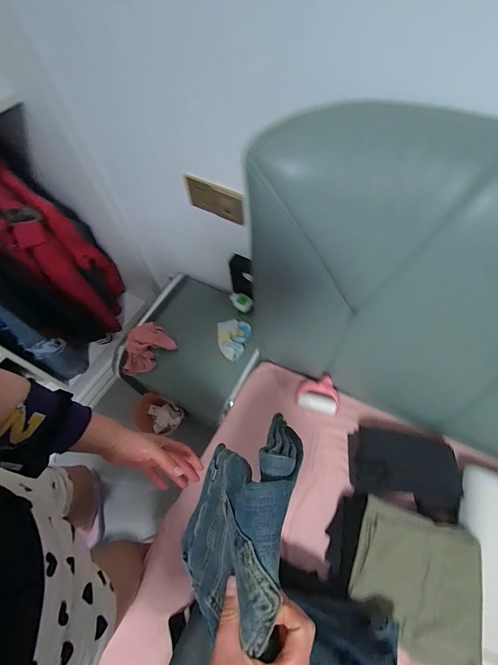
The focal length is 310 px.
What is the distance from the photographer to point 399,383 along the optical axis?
620mm

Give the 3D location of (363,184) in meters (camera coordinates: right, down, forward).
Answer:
(0.161, -0.204, 0.407)

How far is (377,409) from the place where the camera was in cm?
78.3

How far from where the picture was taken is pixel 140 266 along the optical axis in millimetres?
1369

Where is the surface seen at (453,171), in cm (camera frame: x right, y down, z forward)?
(26.6, -20.7, 36.8)

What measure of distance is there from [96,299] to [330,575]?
4.085 feet

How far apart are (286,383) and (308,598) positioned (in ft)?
1.447

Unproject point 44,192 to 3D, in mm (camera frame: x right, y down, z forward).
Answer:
(-673, -471, 1098)

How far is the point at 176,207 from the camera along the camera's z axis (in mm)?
1086

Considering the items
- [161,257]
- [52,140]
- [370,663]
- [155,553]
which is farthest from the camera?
[161,257]

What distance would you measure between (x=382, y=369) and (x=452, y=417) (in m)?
0.181

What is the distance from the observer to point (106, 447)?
471 mm

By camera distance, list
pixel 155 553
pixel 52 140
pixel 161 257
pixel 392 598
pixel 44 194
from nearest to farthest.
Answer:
pixel 392 598
pixel 155 553
pixel 52 140
pixel 44 194
pixel 161 257

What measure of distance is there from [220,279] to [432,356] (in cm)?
104.4

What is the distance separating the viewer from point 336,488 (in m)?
0.706

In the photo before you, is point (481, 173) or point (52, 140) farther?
point (52, 140)

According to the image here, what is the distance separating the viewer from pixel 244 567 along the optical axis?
0.861ft

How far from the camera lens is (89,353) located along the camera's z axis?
4.580 ft

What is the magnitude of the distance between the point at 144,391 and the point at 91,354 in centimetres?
35.8

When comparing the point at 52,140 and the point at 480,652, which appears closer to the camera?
the point at 480,652

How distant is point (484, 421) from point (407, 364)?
7.71 inches

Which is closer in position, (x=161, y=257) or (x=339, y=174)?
(x=339, y=174)

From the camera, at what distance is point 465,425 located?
0.600 m
